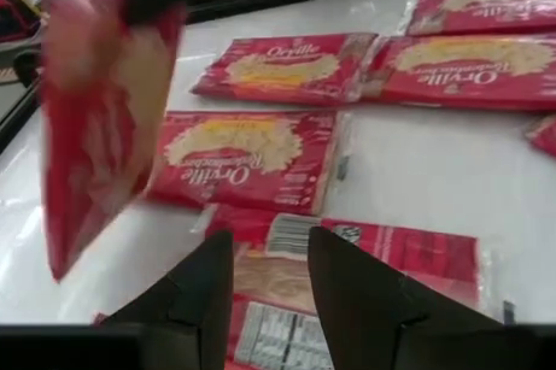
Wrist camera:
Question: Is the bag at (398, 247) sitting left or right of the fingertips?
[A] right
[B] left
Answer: A

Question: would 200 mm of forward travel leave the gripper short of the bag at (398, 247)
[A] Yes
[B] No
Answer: B

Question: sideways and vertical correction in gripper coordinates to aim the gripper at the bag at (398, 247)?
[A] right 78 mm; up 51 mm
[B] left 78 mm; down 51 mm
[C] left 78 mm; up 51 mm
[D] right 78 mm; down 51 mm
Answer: D

